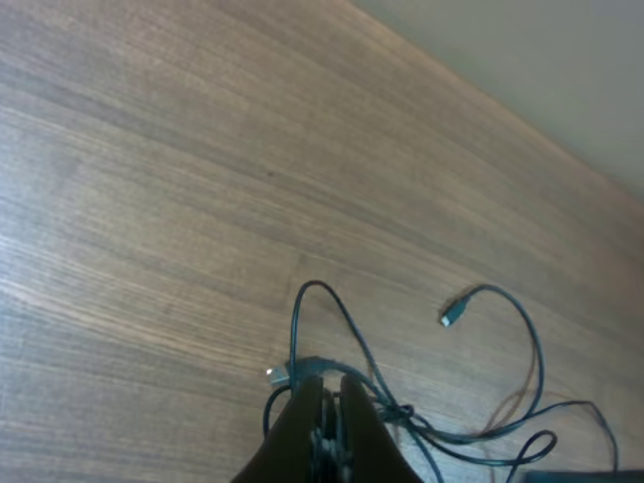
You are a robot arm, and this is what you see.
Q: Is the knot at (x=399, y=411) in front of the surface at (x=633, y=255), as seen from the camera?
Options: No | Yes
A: Yes
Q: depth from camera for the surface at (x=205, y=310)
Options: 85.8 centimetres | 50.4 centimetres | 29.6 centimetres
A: 29.6 centimetres
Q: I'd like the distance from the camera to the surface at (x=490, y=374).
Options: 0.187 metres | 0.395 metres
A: 0.395 metres
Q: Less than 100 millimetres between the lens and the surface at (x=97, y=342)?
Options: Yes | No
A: No
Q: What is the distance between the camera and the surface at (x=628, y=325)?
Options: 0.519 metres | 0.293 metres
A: 0.519 metres
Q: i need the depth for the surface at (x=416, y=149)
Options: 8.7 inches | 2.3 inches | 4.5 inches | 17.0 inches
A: 17.0 inches
